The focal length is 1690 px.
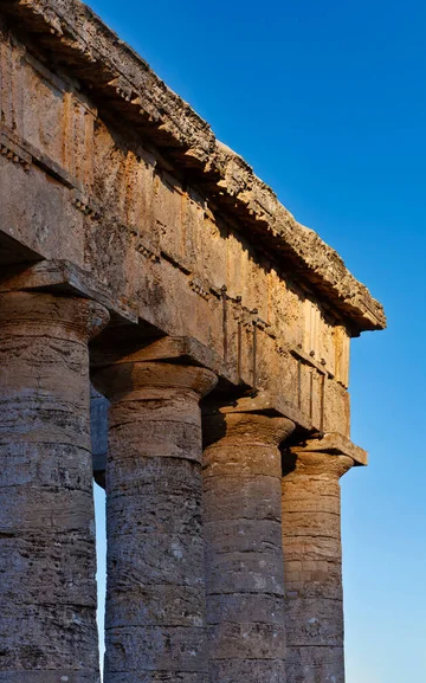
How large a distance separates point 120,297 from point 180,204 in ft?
9.21

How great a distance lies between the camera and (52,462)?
1840 cm

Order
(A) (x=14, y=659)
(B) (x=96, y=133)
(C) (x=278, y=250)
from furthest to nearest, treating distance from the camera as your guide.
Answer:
(C) (x=278, y=250) > (B) (x=96, y=133) > (A) (x=14, y=659)

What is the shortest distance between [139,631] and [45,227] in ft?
17.7

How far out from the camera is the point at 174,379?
22109 millimetres

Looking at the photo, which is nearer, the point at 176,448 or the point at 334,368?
the point at 176,448

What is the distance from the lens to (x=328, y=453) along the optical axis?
92.5 ft

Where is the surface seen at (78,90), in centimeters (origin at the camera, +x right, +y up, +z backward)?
(-160, 299, -2010)

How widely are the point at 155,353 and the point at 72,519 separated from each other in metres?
3.93

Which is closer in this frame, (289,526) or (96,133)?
(96,133)

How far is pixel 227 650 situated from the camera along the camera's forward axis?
79.7 feet

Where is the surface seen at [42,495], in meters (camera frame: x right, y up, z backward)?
(-1.85, -1.66, -18.22)

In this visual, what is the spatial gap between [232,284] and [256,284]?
1.22 meters

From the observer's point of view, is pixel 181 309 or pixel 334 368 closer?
pixel 181 309

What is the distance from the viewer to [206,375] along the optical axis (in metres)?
22.5

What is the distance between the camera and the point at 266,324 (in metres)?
25.7

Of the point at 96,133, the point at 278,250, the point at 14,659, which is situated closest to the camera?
the point at 14,659

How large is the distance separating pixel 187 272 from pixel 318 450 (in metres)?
6.30

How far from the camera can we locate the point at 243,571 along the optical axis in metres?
24.7

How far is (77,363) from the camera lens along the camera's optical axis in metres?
19.2

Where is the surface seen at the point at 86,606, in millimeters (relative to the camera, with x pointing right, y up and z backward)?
(-1377, -2896, -18423)

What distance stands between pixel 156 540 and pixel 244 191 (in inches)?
227

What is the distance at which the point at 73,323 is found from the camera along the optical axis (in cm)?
1923
